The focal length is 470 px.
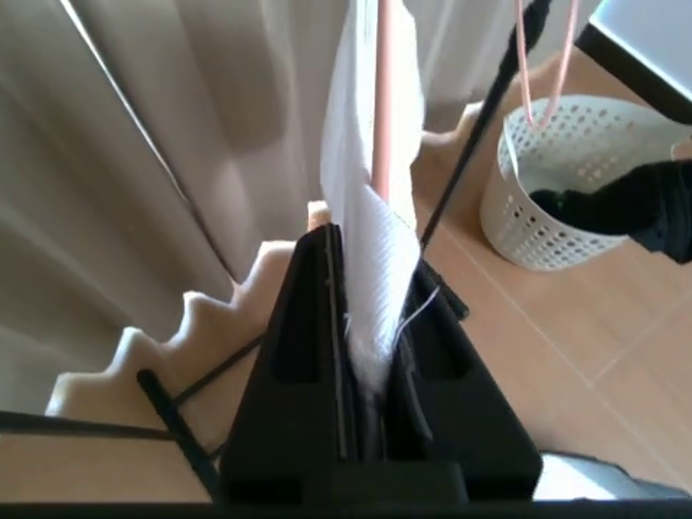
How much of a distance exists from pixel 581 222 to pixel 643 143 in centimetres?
23.1

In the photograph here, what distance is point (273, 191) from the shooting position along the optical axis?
1.030 meters

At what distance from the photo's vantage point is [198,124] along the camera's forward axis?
703mm

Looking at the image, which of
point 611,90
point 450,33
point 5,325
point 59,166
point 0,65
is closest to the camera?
point 0,65

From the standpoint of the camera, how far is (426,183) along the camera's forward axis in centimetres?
142.2

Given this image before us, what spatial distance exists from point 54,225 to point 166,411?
64.3cm

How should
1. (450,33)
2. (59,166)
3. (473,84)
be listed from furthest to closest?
(473,84) > (450,33) > (59,166)

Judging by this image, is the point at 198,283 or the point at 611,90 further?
the point at 611,90

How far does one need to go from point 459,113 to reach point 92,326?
1.128 m

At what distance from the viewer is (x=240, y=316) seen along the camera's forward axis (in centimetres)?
126.2

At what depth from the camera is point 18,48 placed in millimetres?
453

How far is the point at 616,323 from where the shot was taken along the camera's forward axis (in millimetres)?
1280

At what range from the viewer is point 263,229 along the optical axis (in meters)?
1.209

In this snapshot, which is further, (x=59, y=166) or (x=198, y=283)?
(x=198, y=283)

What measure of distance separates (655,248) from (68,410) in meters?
1.424

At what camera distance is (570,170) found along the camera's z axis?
1370 millimetres

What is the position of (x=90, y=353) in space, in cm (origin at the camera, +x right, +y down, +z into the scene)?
(-61.2, 22.5, 108.5)

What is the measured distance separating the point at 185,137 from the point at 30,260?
1.006 ft

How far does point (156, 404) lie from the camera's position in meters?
1.151

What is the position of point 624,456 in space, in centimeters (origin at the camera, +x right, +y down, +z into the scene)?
(65.9, 46.7, 115.1)

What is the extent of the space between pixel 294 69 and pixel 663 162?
0.808m

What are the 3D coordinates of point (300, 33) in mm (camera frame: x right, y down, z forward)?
(-75, -366, 758)
